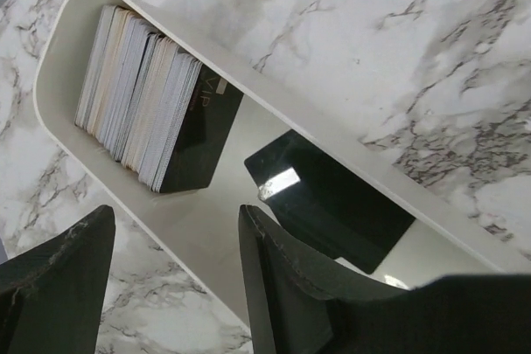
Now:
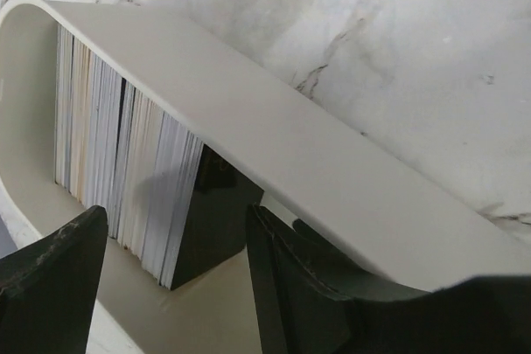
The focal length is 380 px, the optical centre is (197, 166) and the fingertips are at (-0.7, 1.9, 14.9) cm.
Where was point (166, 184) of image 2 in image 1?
[166, 113]
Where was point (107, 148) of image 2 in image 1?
[125, 90]
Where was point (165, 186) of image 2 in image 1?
[165, 115]
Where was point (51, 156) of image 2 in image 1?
[75, 104]
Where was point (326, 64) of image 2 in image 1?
[271, 53]
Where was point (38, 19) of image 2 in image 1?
[93, 1]
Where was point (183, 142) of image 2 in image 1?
[182, 82]
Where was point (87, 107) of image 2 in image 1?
[115, 61]
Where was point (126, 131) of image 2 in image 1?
[142, 77]
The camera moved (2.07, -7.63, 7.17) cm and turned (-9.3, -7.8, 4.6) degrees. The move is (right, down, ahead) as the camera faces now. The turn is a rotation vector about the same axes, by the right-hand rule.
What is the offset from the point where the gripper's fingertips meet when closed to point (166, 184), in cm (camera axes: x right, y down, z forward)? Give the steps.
Same point in image 1: (166, 113)
Lens distortion: small
Corrected for the turn = (166, 113) rotated by (9.3, 7.8, -4.6) degrees = (211, 49)
Parallax in y = 49 - 184 = -135 px
Pixels from centre = 49 - 166 = -117 px
Depth = (focal length · move down - pixels from centre · move ahead) / parallax = (380 · (-7.63) - (-117) · 7.17) / (-135) = (-2899.4 - (-838.89)) / (-135) = -2060.51 / (-135) = 15.3 cm
Right of the camera = (x - centre x) · depth / focal length = (166 - 197) · 15.3 / 380 = -1.2 cm
Down from the camera = (y - centre y) · depth / focal length = (184 - 166) · 15.3 / 380 = 0.7 cm
Offset = (right, down, depth) - fingertips = (-1.2, 0.7, 15.3) - (-0.7, 1.9, 14.9) = (-0.5, -1.2, 0.4) cm
Would the fingertips close on that exact spot? maybe
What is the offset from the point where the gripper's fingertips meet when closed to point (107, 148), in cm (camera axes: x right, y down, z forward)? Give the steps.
Same point in image 1: (125, 90)
Lens distortion: small
Corrected for the turn = (125, 90) rotated by (9.3, 7.8, -4.6) degrees = (167, 29)
Parallax in y = 29 - 148 = -119 px
Pixels from centre = 29 - 166 = -137 px
Depth = (focal length · move down - pixels from centre · move ahead) / parallax = (380 · (-7.63) - (-137) · 7.17) / (-119) = (-2899.4 - (-982.29)) / (-119) = -1917.11 / (-119) = 16.1 cm
Right of the camera = (x - centre x) · depth / focal length = (107 - 197) · 16.1 / 380 = -3.8 cm
Down from the camera = (y - centre y) · depth / focal length = (148 - 166) · 16.1 / 380 = -0.8 cm
Offset = (right, down, depth) - fingertips = (-3.8, -0.8, 16.1) - (-0.7, 1.9, 14.9) = (-3.1, -2.7, 1.2) cm
Would the fingertips close on that exact spot? no
